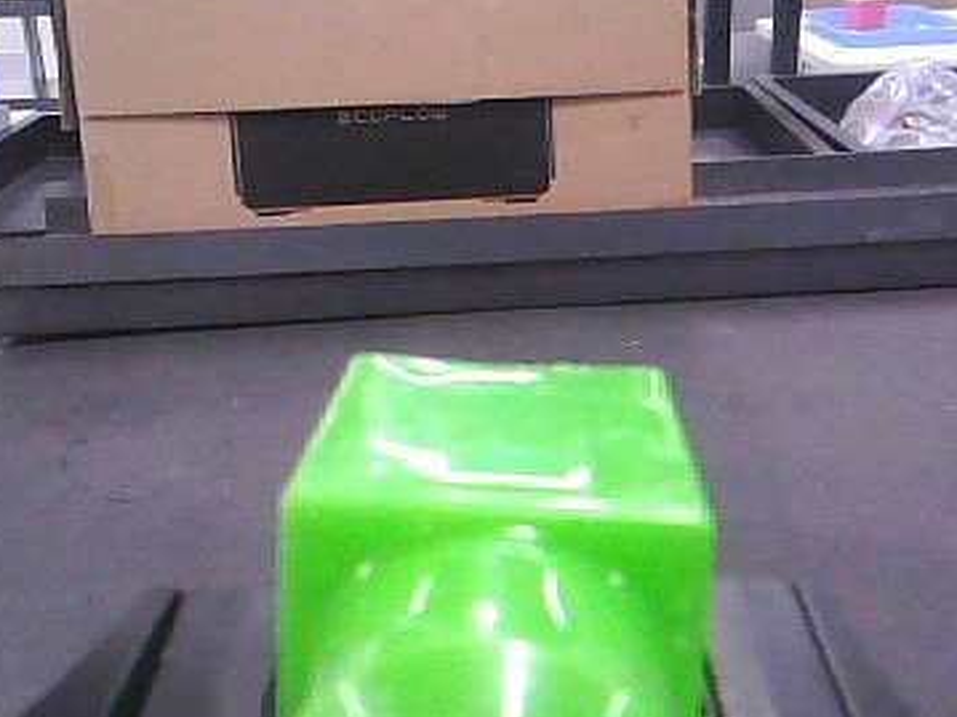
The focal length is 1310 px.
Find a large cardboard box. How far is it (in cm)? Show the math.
Pixel: (313, 75)
Edges: (76, 88), (691, 57)
Size in the image = √((691 - 76)² + (88 - 57)²) = 616 px
Real size ≈ 44.5 cm
Depth = focal length × real size / size in the image = 1310 × 44.5 / 616 = 94.6 cm
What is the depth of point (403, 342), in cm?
93.9
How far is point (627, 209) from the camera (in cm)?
96.7
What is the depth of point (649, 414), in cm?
11.0
